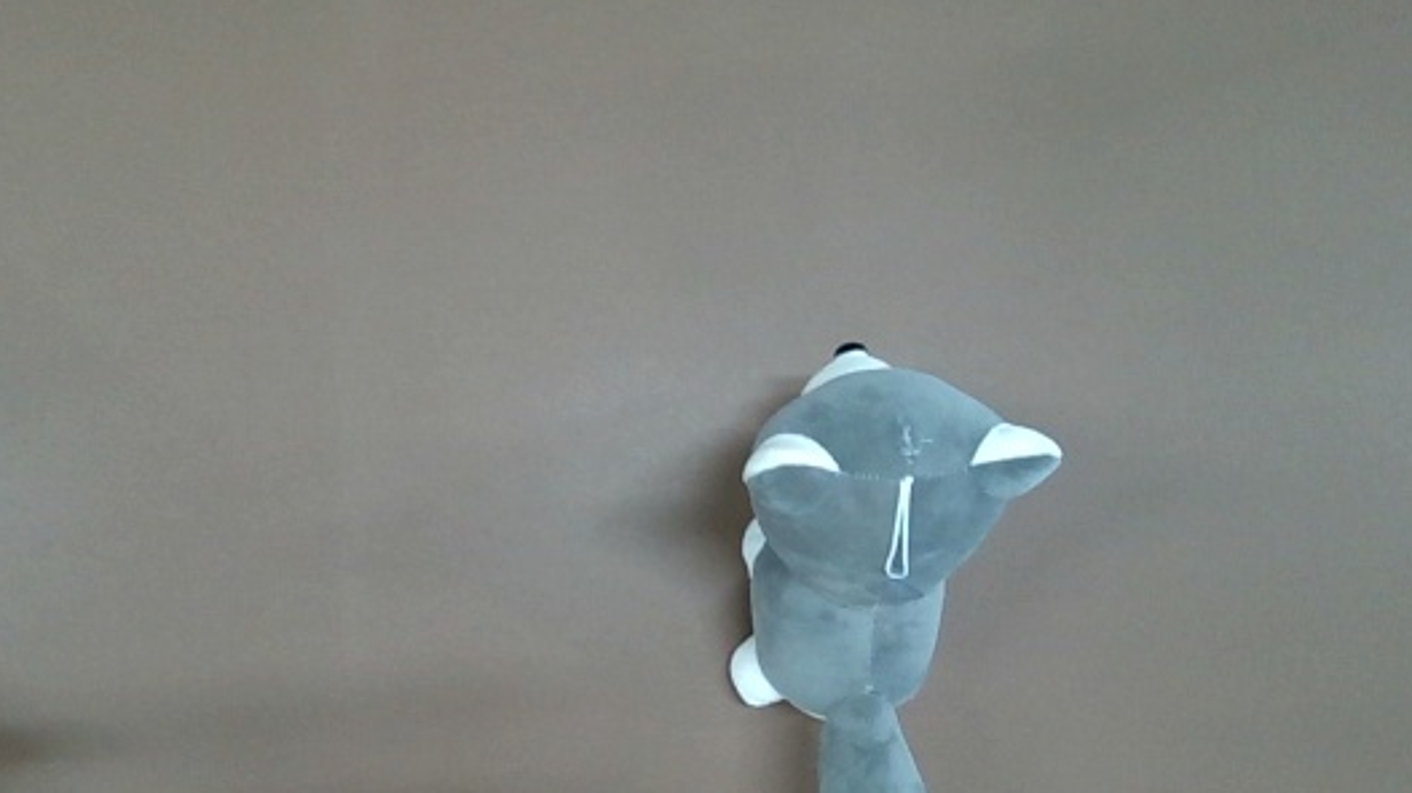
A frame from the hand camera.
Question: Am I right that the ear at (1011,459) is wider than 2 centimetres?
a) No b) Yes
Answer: b

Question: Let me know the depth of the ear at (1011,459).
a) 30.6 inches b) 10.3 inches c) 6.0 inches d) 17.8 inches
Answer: d

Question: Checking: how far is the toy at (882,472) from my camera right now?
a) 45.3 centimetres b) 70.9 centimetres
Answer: a

